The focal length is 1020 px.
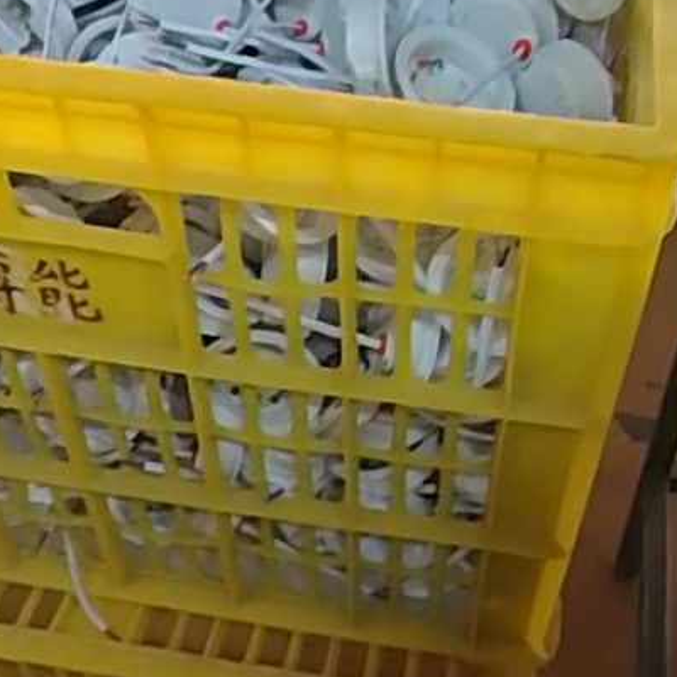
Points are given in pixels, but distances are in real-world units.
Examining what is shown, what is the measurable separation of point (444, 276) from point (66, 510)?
35.0cm

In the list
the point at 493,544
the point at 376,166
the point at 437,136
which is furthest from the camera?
the point at 493,544

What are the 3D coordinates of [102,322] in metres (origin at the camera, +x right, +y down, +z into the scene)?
(-0.124, -0.009, 0.548)

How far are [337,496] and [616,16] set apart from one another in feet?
1.129

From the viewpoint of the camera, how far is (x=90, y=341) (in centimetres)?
55.4

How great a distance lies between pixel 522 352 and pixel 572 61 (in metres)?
0.188

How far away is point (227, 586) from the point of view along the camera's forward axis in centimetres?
73.6

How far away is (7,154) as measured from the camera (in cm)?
46.3

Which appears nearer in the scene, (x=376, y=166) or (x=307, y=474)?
(x=376, y=166)

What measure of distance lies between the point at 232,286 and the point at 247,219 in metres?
0.044

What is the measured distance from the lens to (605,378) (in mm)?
487

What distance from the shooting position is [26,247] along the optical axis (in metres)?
0.517

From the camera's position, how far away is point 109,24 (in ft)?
2.200

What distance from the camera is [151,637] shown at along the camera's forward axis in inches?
28.92

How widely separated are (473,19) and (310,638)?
16.79 inches

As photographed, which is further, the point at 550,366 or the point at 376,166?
the point at 550,366

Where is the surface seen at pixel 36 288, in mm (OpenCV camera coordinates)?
(-157, -26, 542)

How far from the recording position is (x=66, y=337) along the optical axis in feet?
1.821

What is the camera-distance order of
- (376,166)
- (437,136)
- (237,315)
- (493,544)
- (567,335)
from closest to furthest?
(437,136) → (376,166) → (567,335) → (237,315) → (493,544)

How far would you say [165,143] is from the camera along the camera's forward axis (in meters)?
0.453

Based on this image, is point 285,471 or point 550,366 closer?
point 550,366

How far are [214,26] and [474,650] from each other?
1.472 feet

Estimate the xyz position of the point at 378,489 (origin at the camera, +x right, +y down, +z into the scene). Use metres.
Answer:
(0.025, 0.092, 0.624)
